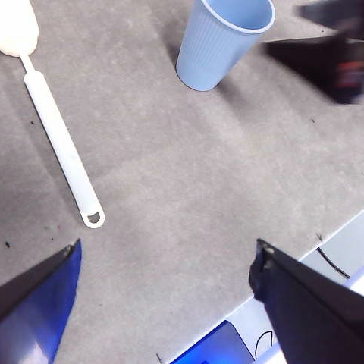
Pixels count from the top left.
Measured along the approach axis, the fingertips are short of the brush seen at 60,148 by 0.201 metres.
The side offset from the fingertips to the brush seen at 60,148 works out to 0.101 metres left.
